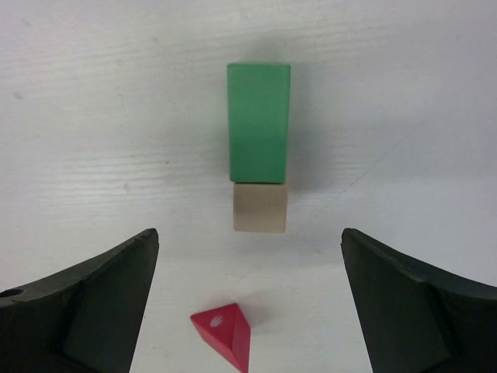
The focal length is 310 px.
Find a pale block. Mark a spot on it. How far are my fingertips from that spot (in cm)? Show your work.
Where the fingertips would meet: pixel (251, 228), depth ≈ 14.9 cm
Pale block: pixel (259, 203), depth ≈ 16.7 cm
Ahead = object depth - fingertip depth = 16.7 - 14.9 = 1.8 cm
Right of the fingertips ≈ 0.4 cm
Down from the fingertips ≈ -1.1 cm
Straight-line distance = sqrt(ahead^2 + right^2 + down^2) = sqrt(1.8^2 + 0.4^2 + (-1.1)^2) = 2.1 cm
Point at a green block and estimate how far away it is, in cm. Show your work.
Location: (258, 85)
Edges: (258, 64), (258, 182)
Size in pixels = 182 - 64 = 118 px
Real size ≈ 5.7 cm
Distance from the camera = focal length * real size / size in pixels = 310 * 5.7 / 118 = 15.0 cm
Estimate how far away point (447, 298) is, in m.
0.068
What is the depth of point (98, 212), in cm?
20.5
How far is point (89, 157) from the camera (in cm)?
18.9
